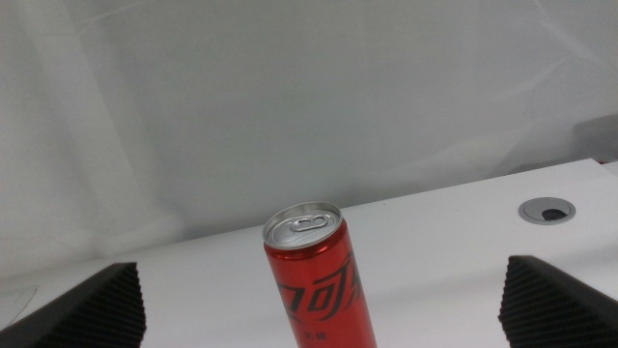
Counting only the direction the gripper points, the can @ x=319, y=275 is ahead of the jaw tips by 4.9in.
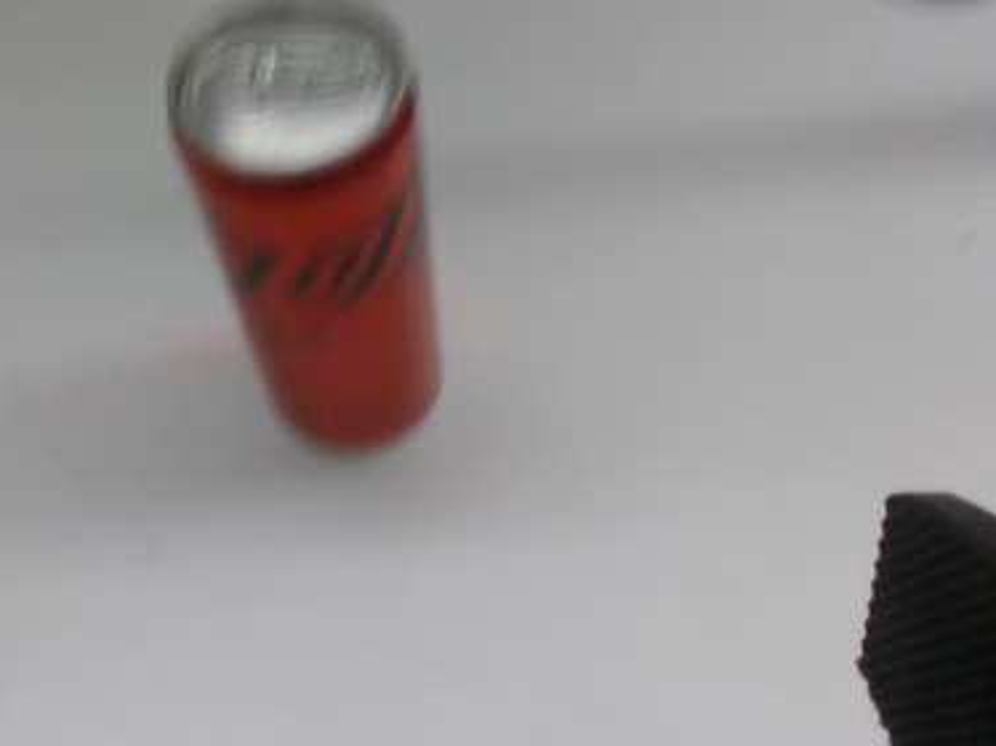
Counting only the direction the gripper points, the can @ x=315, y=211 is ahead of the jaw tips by 5.4in.
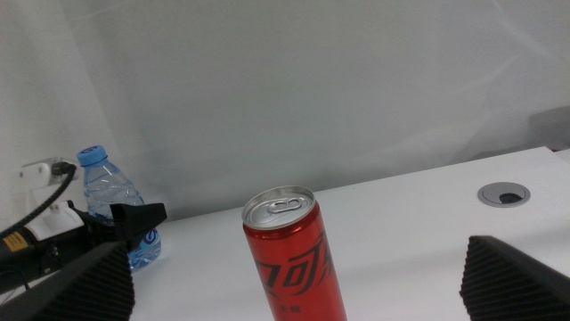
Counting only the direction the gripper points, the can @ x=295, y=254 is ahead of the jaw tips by 4.9in.
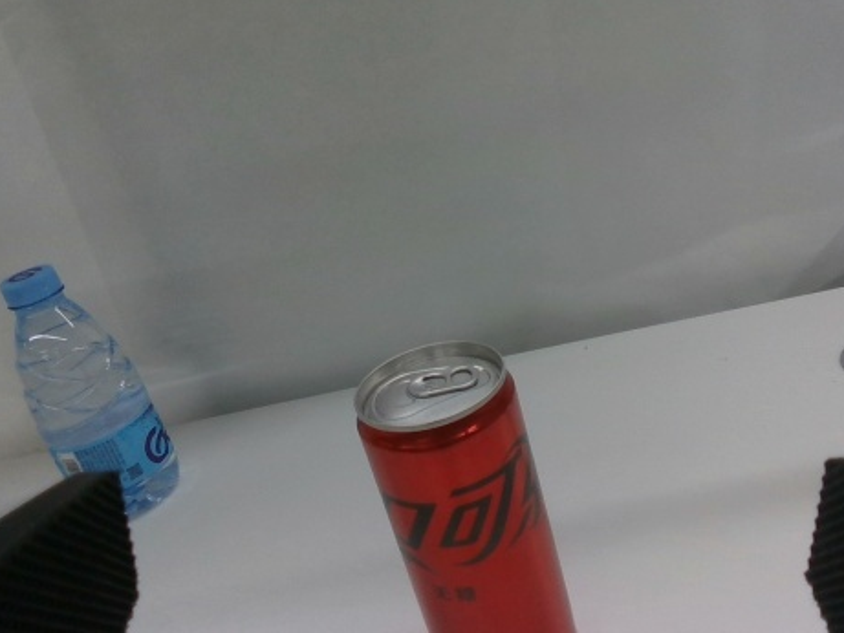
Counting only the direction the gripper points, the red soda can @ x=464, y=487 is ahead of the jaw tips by 4.9in.
